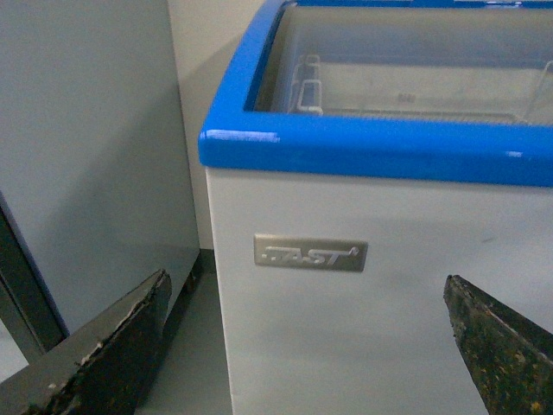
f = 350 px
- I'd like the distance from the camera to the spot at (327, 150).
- Somewhere near 19 centimetres.
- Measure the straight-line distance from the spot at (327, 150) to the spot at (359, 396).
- roughly 23 centimetres
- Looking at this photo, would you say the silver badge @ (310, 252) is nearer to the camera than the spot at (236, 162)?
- no
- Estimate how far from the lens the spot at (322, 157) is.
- It's about 19 centimetres away.
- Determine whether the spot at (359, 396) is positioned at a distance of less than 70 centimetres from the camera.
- yes
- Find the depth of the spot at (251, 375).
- I'd estimate 31 centimetres.
